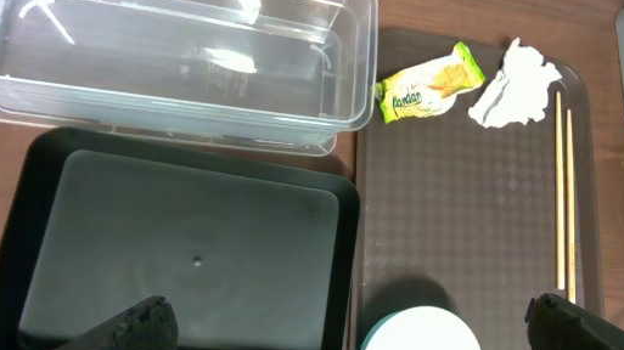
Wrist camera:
**Ignoring left-right and up-down, how far ahead of the fingers along the tool axis is the black tray at (215, 231) in centimetres? Number only.**
23.2

**how much left or right till im lined up with the black tray at (215, 231)
Report lengths in centimetres. Number only. Count left as positive.**
12.3

